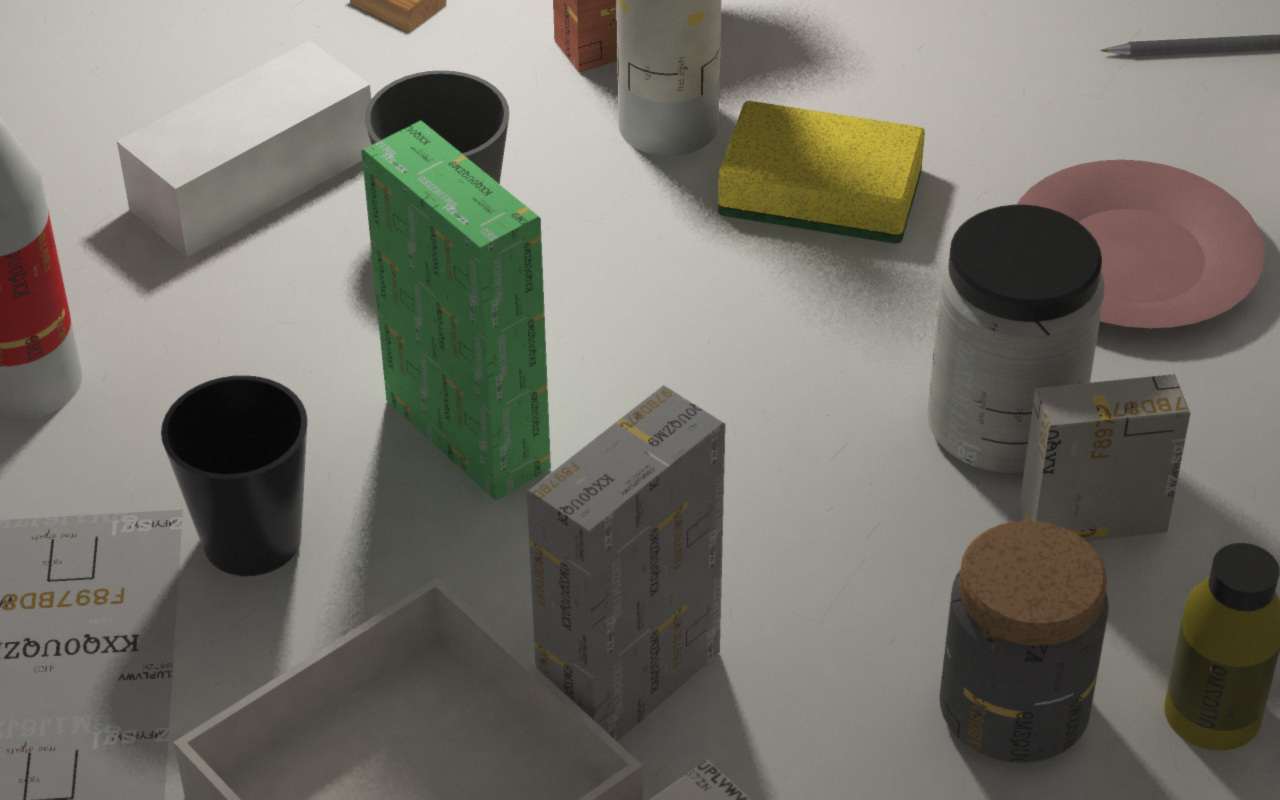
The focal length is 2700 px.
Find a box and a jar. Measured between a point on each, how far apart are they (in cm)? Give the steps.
Box: at (459, 307), depth ≈ 131.8 cm
Jar: at (1010, 328), depth ≈ 133.0 cm
Gap in the image plane ≈ 27.1 cm
Depth gap = 133.0 - 131.8 = 1.2 cm
Distance = sqrt(gap in the image plane^2 + depth gap^2) = sqrt(27.1^2 + 1.2^2) = 27.1 cm
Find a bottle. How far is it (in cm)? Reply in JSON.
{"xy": [1226, 651], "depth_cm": 122.7}
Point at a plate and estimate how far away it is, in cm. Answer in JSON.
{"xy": [1159, 239], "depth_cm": 153.0}
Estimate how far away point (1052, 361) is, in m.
1.34
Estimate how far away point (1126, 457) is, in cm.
133.1
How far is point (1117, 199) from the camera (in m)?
1.55
